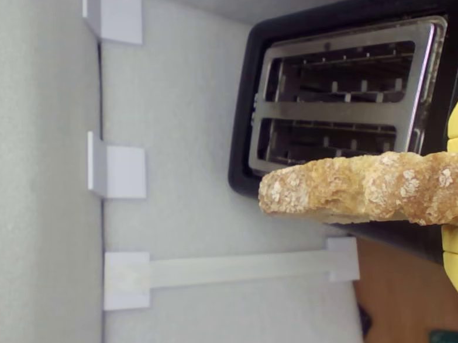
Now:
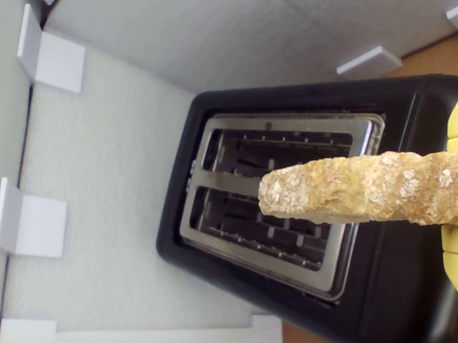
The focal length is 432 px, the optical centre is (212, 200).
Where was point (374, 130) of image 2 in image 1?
[437, 33]
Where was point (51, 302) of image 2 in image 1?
[144, 237]
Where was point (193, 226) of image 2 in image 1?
[261, 157]
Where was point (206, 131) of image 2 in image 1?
[265, 62]
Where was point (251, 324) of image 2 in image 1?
[326, 246]
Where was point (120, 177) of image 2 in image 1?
[188, 119]
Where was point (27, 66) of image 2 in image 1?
[93, 25]
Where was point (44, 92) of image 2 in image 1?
[111, 48]
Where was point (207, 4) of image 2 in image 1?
out of view
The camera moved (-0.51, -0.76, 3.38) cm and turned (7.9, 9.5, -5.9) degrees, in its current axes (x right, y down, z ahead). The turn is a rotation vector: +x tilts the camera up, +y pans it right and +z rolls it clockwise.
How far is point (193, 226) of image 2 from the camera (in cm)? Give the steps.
In image 1: (261, 157)
Lens distortion: small
With the camera's turn undone = (261, 157) rotated by (-7.9, -9.5, 5.9) degrees = (190, 218)
Shift in y = 218 - 226 = -8 px, too small to triangulate
Estimated depth ~ 52.9 cm
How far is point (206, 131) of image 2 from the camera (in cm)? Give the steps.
In image 1: (265, 62)
Lens distortion: small
With the camera's turn undone = (265, 62) rotated by (-7.9, -9.5, 5.9) degrees = (203, 128)
Shift in x = 203 - 206 = -3 px, too small to triangulate
Estimated depth ~ 53.9 cm
